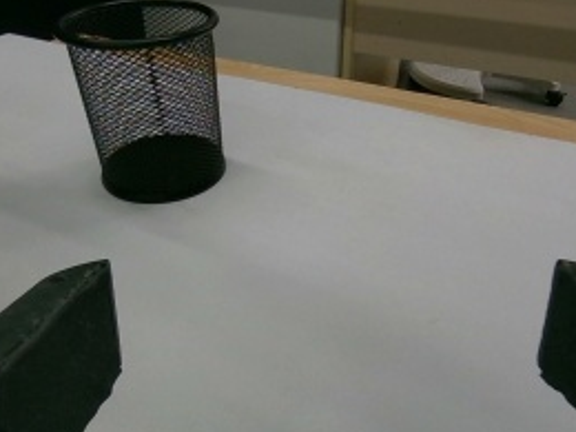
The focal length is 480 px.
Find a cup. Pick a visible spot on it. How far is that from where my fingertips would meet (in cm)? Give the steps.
Where the fingertips would meet: pixel (323, 277), depth ≈ 11.2 cm
Cup: pixel (149, 96), depth ≈ 25.9 cm
Forward = object depth − fingertip depth = 25.9 − 11.2 = 14.7 cm
Right of the fingertips ≈ -8.2 cm
Down from the fingertips ≈ -8.9 cm
Total distance = √(forward² + right² + down²) = √(14.7² + (-8.2)² + (-8.9)²) = 19.0 cm
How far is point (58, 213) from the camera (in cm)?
29.2
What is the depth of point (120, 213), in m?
0.291
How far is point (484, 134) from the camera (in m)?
0.366
